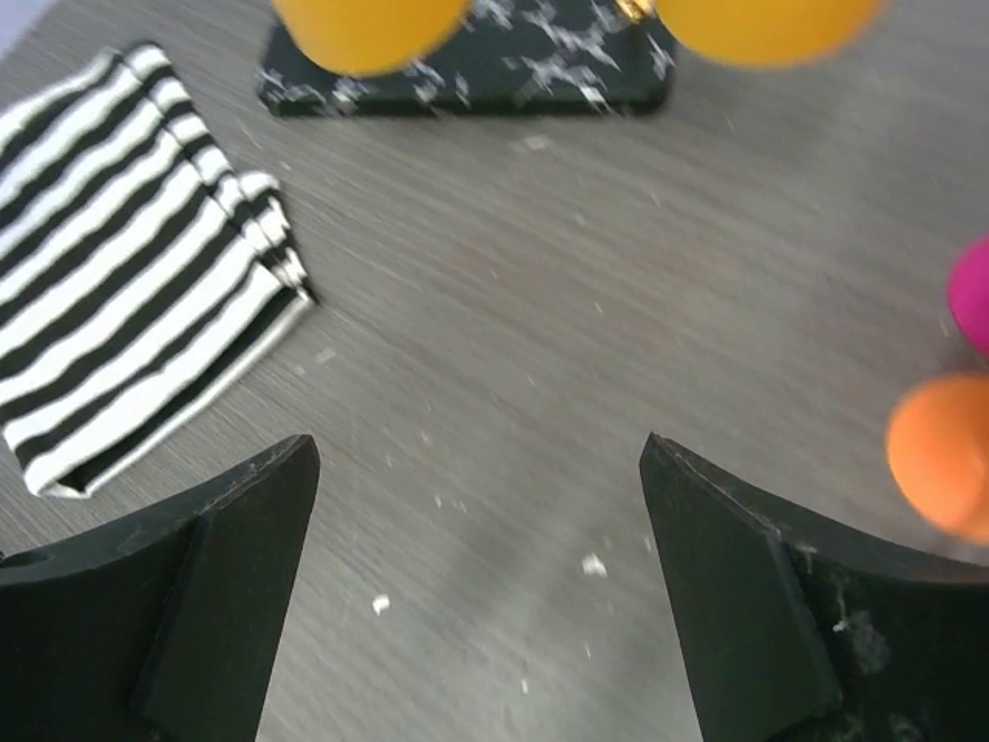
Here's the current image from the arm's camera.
> Would the gripper still be short of the striped cloth at (x=152, y=277) after advancing 0.09 m in the direction it points?
yes
> Would you say the striped cloth at (x=152, y=277) is left or right of the gripper?
left
